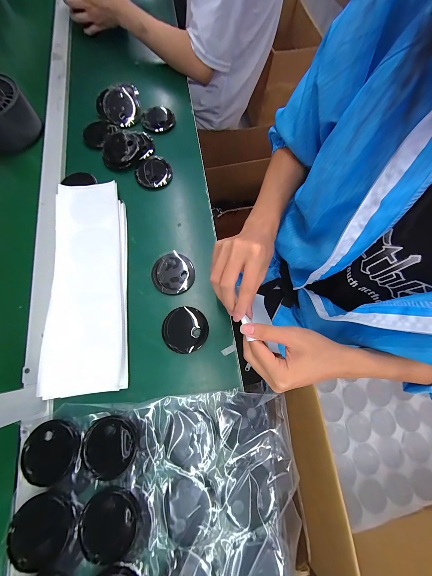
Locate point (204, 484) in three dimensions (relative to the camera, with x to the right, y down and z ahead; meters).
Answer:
(-0.016, 0.276, 0.296)

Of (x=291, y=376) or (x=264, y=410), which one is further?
(x=264, y=410)

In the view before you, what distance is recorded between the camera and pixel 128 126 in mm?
499

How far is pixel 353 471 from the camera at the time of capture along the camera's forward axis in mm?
618

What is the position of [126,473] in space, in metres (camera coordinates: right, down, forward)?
(-0.126, 0.261, 0.296)

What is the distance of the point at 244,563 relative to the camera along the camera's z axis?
0.892ft

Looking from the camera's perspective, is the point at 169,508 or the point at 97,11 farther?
the point at 97,11

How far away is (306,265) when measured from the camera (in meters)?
0.35

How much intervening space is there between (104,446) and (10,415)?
13.9cm

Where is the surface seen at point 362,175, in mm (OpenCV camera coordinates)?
(167, -129, 240)

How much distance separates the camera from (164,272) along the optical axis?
38.6 centimetres

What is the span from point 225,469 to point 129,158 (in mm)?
587

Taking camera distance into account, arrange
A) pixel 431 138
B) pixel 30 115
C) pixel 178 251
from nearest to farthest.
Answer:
pixel 431 138, pixel 178 251, pixel 30 115

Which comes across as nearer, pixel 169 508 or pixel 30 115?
pixel 169 508

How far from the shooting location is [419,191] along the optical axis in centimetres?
19.3

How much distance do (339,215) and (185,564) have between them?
1.641 feet

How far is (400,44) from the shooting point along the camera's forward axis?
164 mm

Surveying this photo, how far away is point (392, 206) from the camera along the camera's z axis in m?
0.21

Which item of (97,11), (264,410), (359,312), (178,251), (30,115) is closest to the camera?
(359,312)

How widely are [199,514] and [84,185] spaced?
0.59m

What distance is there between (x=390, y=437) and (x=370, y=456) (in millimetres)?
82

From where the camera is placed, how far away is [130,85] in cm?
51.1

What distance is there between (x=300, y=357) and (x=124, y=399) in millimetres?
266
